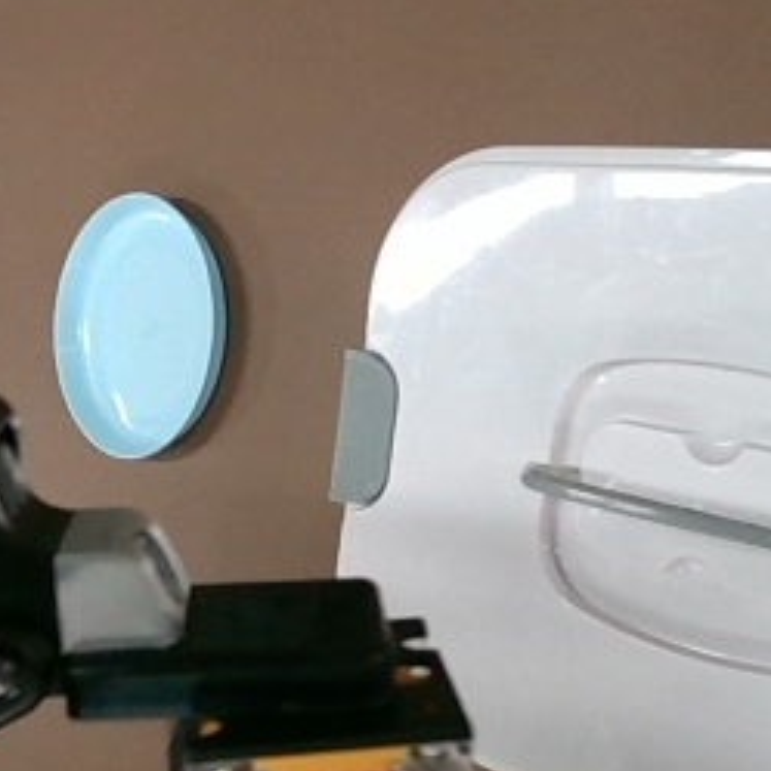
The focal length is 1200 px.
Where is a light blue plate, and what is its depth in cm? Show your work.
Pixel: (140, 308)
Edge pixels: (139, 193), (139, 456)
Apparent span = 456 - 193 = 263 px
Physical span ≈ 17.8 cm
Depth = focal length · physical span / apparent span = 1200 · 17.8 / 263 = 81.2 cm
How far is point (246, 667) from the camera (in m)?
0.15
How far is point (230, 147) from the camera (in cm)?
77.6
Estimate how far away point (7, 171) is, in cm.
95.0
